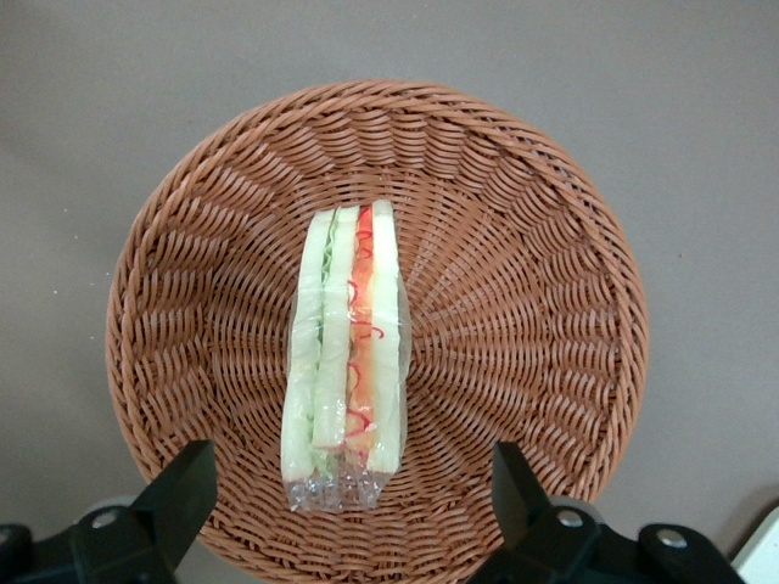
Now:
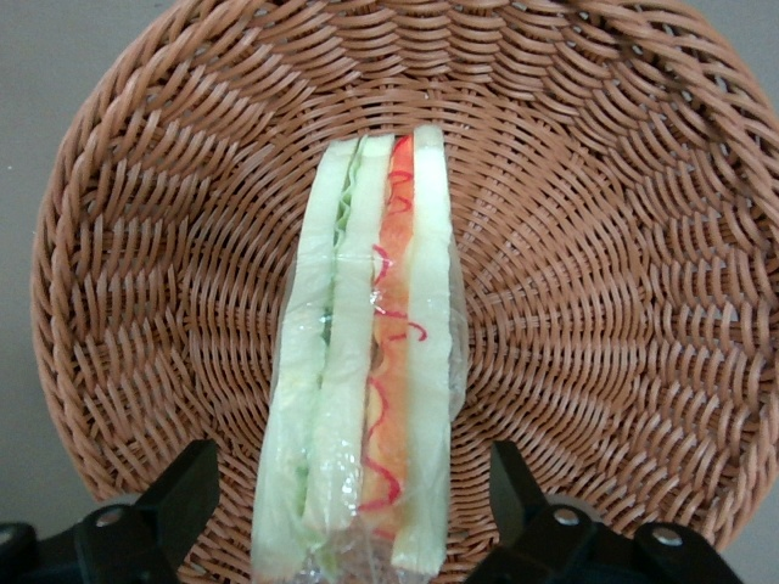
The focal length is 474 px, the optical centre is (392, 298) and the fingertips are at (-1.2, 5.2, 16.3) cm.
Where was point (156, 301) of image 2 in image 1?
[189, 330]
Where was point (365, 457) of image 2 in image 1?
[348, 407]
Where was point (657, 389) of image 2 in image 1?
[559, 377]
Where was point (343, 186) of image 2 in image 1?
[326, 243]
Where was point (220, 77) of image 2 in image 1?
[241, 173]
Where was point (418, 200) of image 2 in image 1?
[376, 250]
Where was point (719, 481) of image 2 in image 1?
[599, 435]
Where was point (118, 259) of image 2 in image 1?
[165, 300]
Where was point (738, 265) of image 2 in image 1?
[593, 284]
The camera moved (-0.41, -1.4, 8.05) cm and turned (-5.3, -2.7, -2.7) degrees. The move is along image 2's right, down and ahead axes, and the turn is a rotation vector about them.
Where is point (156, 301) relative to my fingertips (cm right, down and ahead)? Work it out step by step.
In image 1: (189, 330)
Lens distortion: small
Corrected for the turn = (189, 330) rotated by (5.3, 2.7, 2.7) degrees = (215, 277)
Disparity in x = 215 - 156 = 59 px
Pixels from centre = 215 - 392 = -177 px
Depth = (focal length * move right - pixels from centre * move ahead) / disparity = (474 * (-0.41) - (-177) * 8.05) / 59 = (-194.34 - (-1424.85)) / 59 = 1230.51 / 59 = 20.9 cm
Right of the camera = (x - centre x) * depth / focal length = (156 - 392) * 20.9 / 474 = -10.4 cm
Down from the camera = (y - centre y) * depth / focal length = (301 - 298) * 20.9 / 474 = 0.1 cm
Offset = (right, down, depth) - fingertips = (-10.4, 0.1, 20.9) - (-1.2, 5.2, 16.3) = (-9.2, -5.1, 4.6) cm
Would the fingertips close on that exact spot? no
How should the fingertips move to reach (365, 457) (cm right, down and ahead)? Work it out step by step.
In image 1: (348, 407)
Lens distortion: small
Corrected for the turn = (348, 407) rotated by (5.3, 2.7, 2.7) degrees = (367, 360)
Disparity in y = 360 - 457 = -97 px
Pixels from centre = 360 - 298 = 62 px
Depth = (focal length * move down - pixels from centre * move ahead) / disparity = (474 * (-1.4) - 62 * 8.05) / (-97) = (-663.6 - 499.1) / (-97) = -1162.7 / (-97) = 12.0 cm
Right of the camera = (x - centre x) * depth / focal length = (365 - 392) * 12.0 / 474 = -0.7 cm
Down from the camera = (y - centre y) * depth / focal length = (457 - 298) * 12.0 / 474 = 4.0 cm
Offset = (right, down, depth) - fingertips = (-0.7, 4.0, 12.0) - (-1.2, 5.2, 16.3) = (0.5, -1.2, -4.3) cm
Would the fingertips close on that exact spot? no
